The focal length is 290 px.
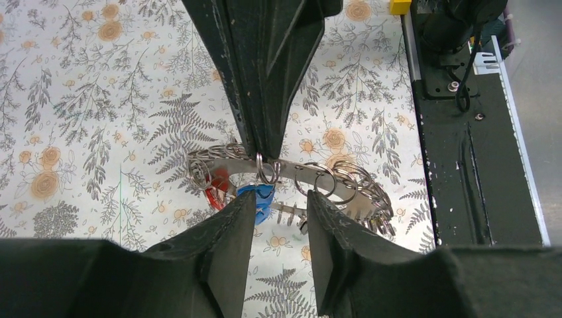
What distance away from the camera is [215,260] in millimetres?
72

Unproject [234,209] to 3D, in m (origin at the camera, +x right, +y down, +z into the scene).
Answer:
(-0.019, 0.018, 0.111)

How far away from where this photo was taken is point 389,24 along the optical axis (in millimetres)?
438

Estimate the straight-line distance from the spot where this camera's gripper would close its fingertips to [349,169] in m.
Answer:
0.243

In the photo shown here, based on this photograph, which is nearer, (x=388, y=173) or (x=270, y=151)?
(x=270, y=151)

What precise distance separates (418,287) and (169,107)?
17.12 inches

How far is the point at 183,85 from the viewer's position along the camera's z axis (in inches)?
16.83

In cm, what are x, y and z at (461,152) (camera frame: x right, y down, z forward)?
(23.7, -1.3, 37.3)

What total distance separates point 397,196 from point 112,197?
0.380 meters

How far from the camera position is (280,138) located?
129mm

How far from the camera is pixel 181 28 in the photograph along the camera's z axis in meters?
0.457

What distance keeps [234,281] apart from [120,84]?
0.439m

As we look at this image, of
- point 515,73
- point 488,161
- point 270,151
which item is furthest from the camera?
point 515,73

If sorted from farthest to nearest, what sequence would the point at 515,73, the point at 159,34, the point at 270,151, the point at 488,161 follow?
the point at 159,34 > the point at 515,73 > the point at 488,161 > the point at 270,151

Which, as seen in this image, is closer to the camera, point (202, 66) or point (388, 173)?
point (388, 173)

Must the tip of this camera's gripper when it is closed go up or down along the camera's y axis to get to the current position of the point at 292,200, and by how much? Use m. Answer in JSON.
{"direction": "down", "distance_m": 0.031}

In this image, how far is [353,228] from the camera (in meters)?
0.092

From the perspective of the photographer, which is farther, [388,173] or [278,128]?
[388,173]

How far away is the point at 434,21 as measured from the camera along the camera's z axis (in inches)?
14.95

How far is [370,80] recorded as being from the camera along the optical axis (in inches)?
16.24

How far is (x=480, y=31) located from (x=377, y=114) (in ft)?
0.504

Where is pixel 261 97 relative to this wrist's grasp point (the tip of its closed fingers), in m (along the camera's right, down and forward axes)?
(-0.006, -0.044, -0.037)

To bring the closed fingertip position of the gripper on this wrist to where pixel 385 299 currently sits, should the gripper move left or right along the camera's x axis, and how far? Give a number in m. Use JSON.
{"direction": "right", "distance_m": 0.019}

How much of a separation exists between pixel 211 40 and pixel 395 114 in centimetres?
34.1

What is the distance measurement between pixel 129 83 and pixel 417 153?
1.420ft

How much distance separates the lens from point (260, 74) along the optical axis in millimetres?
109

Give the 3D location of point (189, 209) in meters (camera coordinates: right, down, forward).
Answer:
(-0.123, 0.062, 0.374)
